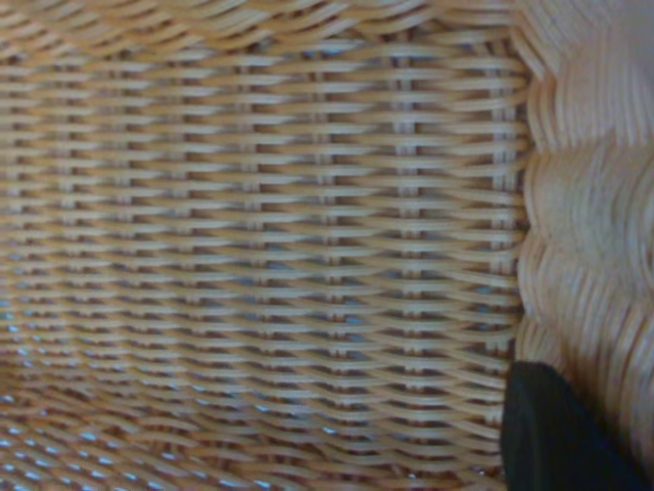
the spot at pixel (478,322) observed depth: 6.8 inches
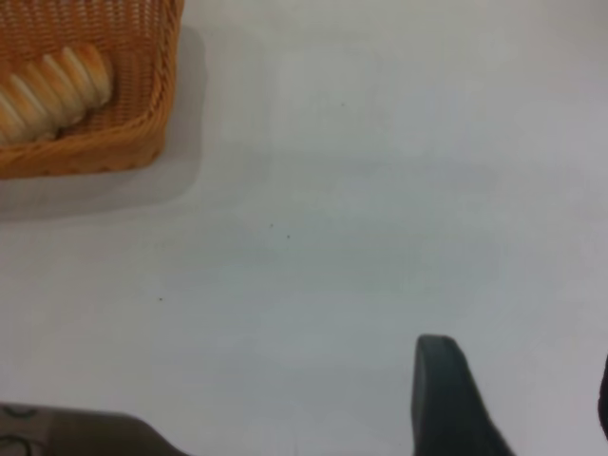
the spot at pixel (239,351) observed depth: 16.9 inches
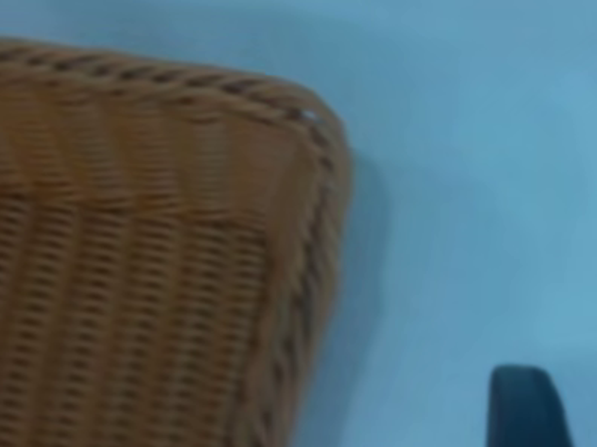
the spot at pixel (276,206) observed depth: 14.4 inches
